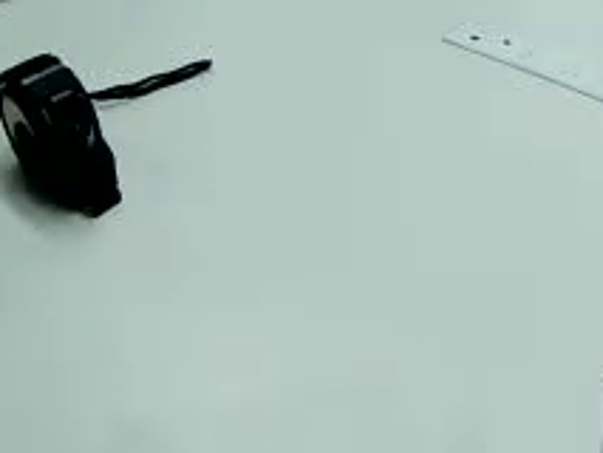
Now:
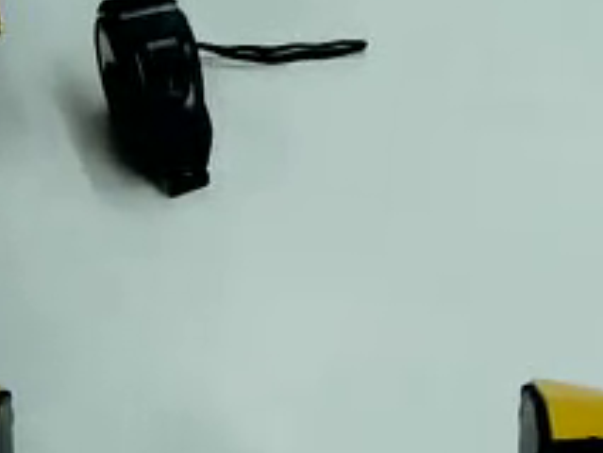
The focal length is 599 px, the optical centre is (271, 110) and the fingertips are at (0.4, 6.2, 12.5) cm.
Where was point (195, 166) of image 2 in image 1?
[108, 192]
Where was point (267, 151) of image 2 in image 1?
[159, 171]
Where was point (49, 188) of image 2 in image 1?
out of view
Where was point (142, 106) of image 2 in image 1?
[50, 153]
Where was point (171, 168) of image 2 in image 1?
[89, 198]
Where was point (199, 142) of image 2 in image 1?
[106, 172]
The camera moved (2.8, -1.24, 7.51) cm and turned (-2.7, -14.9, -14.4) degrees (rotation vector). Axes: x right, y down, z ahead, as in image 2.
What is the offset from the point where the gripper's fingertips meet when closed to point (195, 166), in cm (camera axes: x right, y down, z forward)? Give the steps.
In image 1: (108, 192)
Lens distortion: too large to triangulate
Estimated depth ≈ 31.4 cm
Right of the camera = (x − centre x) × depth ÷ focal length = (195 − 271) × 31.4 ÷ 599 = -4.0 cm
Down from the camera = (y − centre y) × depth ÷ focal length = (166 − 110) × 31.4 ÷ 599 = 2.9 cm
Offset = (right, down, depth) − fingertips = (-4.0, 2.9, 31.4) − (0.4, 6.2, 12.5) = (-4.4, -3.3, 18.9) cm
Is that point where the fingertips would close? no
